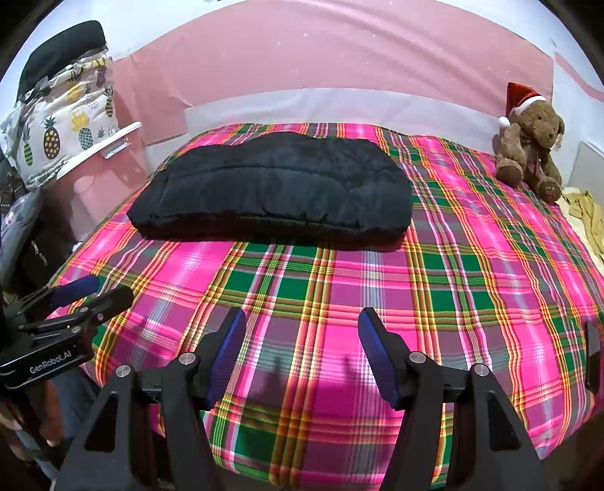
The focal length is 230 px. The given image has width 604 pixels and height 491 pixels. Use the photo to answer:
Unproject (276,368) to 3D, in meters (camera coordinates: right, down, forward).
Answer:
(-0.025, 0.119, 0.219)

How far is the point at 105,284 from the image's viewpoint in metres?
0.291

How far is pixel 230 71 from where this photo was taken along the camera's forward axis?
2.337 feet

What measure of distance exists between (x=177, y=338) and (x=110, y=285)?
18.3 centimetres

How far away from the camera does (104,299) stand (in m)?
0.115

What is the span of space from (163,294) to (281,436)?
0.242m

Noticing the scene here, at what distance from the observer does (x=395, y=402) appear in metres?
0.062

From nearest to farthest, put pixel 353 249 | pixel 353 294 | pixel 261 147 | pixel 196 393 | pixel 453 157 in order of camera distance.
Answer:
pixel 196 393
pixel 353 294
pixel 353 249
pixel 261 147
pixel 453 157

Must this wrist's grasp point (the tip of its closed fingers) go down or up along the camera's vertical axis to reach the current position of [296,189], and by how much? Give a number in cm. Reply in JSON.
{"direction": "up", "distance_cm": 12.4}

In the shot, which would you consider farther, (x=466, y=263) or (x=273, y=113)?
(x=273, y=113)

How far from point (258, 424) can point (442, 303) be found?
266 millimetres

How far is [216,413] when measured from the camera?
180 mm

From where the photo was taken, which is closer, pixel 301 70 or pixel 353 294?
pixel 353 294

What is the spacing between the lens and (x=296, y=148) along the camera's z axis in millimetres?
376

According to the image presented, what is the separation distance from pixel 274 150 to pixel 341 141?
0.148 m

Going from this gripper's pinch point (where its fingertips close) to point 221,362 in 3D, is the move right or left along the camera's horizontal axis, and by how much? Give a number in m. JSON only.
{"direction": "left", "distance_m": 0.031}

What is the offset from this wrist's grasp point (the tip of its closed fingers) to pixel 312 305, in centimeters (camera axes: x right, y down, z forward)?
(1.4, 2.6, 14.7)

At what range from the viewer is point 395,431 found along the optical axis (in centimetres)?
15.9

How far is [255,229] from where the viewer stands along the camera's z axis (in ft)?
1.109

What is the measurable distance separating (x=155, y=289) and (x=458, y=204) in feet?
2.013

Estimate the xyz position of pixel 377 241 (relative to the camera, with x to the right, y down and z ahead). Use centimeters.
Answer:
(11.3, -1.7, 32.5)

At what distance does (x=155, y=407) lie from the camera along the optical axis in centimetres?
17.5

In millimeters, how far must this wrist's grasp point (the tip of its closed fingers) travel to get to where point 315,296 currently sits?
159

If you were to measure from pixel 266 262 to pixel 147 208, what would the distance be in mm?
239

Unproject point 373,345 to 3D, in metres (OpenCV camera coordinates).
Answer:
(0.032, 0.040, 0.092)

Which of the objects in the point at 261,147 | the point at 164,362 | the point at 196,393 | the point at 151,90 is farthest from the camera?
the point at 151,90

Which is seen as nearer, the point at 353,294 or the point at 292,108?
the point at 353,294
